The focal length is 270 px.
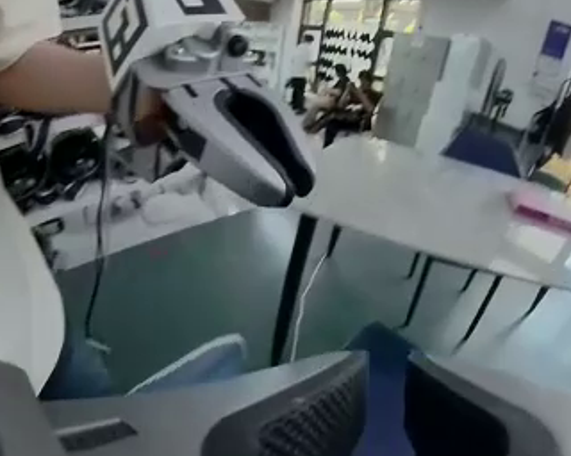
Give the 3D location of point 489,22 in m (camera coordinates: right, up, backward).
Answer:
(2.340, 2.752, -2.225)

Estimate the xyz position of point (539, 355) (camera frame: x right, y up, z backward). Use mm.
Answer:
(1192, -681, -853)

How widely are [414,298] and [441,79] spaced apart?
3162 millimetres

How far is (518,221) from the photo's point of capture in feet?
1.705

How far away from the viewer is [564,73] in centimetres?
166.6

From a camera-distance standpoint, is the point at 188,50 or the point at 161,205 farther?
the point at 161,205

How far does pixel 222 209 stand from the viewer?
199.8 centimetres

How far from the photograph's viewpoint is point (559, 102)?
181.1 cm

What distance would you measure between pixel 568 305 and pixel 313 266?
1683 millimetres

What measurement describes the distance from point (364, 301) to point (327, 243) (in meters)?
0.489

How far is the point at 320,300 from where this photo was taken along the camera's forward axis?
1.295 metres

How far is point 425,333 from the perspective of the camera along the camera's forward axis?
3.567 ft

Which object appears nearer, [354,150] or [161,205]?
[354,150]

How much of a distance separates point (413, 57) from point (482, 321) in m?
3.527

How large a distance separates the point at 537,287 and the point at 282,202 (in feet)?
6.371

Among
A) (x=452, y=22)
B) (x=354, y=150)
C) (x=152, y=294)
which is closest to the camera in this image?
(x=354, y=150)

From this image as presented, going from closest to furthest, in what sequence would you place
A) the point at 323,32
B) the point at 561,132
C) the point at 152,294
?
the point at 152,294
the point at 561,132
the point at 323,32

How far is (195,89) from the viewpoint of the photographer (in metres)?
0.180

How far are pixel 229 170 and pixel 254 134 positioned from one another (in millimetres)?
73

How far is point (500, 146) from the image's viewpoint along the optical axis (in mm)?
926

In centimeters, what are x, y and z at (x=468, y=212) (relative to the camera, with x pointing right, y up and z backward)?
(44.5, 3.8, -55.8)

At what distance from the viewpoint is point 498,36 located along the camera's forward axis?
2200 millimetres

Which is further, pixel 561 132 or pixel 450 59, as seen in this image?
pixel 450 59
